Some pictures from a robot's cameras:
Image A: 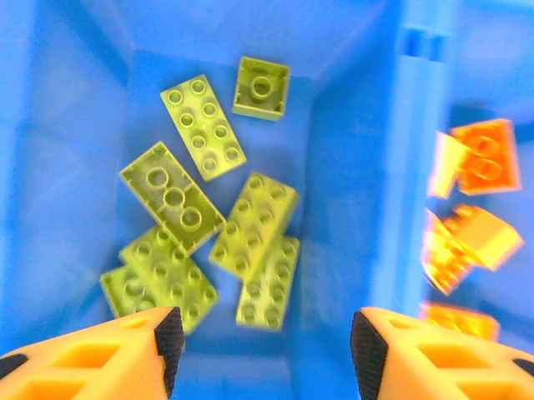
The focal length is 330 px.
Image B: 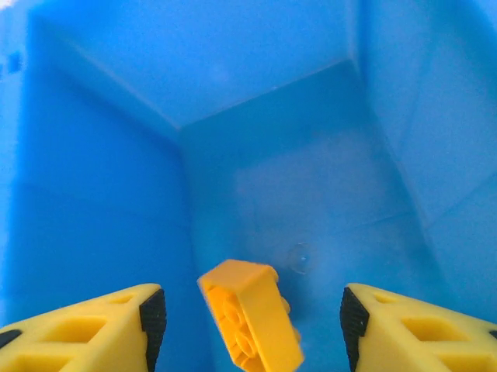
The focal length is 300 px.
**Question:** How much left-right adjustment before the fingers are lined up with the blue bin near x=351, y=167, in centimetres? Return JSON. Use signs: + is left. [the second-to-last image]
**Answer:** {"left_cm": -4.0}

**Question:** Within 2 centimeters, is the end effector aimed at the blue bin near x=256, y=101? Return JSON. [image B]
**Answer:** {"result": false}

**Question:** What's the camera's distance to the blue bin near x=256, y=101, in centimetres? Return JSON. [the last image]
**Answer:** {"result_cm": 20.1}

